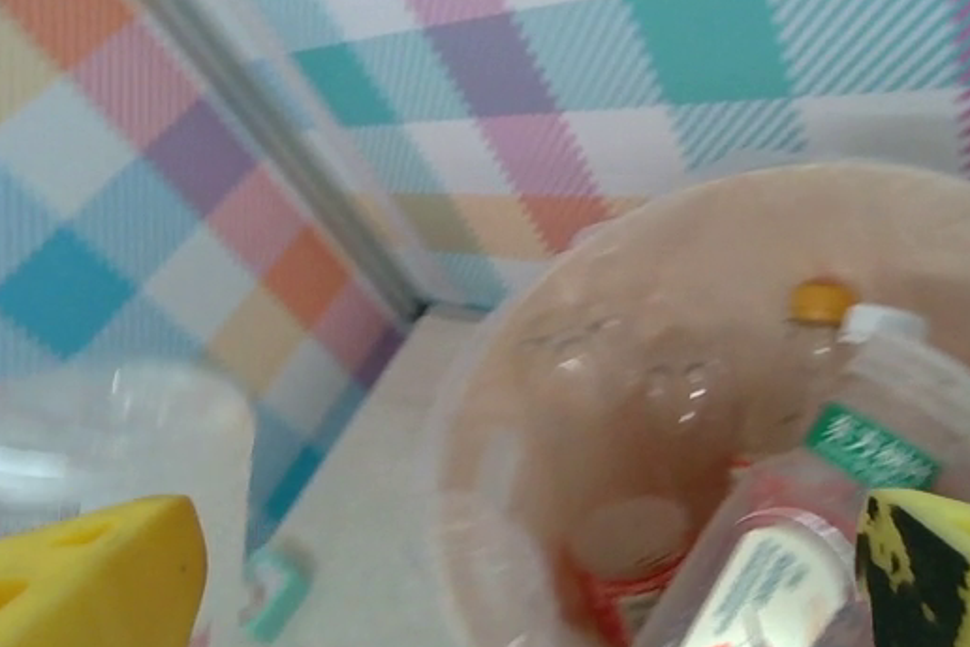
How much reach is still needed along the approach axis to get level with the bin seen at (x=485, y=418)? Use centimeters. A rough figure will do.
20

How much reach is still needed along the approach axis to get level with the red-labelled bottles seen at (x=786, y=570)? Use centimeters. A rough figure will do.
9

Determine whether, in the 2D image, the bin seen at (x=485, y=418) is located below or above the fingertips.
above

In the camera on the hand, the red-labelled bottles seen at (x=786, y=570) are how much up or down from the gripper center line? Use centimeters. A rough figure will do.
down by 11

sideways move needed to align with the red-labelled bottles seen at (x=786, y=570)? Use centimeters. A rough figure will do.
right by 8

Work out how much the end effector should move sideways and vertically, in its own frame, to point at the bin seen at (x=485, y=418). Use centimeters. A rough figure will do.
left by 2, down by 14

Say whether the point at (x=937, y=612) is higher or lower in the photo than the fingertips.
lower

